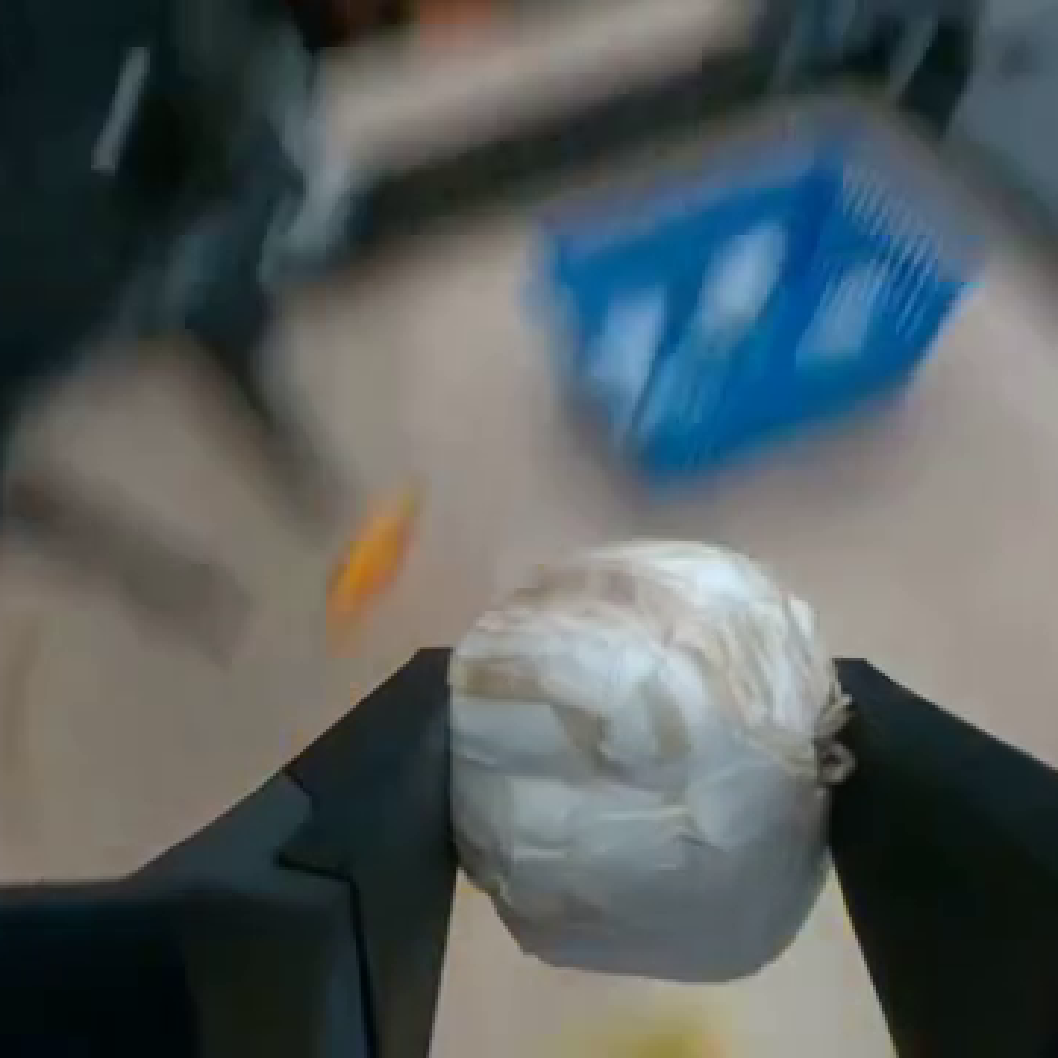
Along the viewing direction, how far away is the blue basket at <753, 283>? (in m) roughly 0.43 m
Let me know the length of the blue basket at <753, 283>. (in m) roughly 0.20 m
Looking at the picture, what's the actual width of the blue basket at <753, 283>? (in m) roughly 0.12 m
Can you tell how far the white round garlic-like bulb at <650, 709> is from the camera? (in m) roughly 0.09 m
